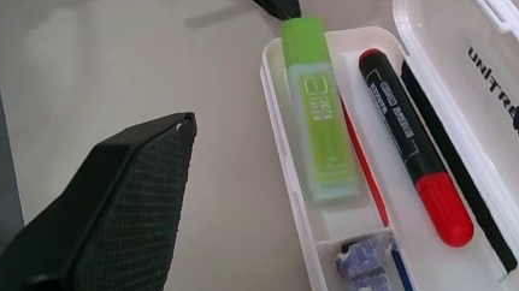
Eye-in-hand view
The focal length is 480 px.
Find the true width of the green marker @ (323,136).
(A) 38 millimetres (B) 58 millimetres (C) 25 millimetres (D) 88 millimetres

C

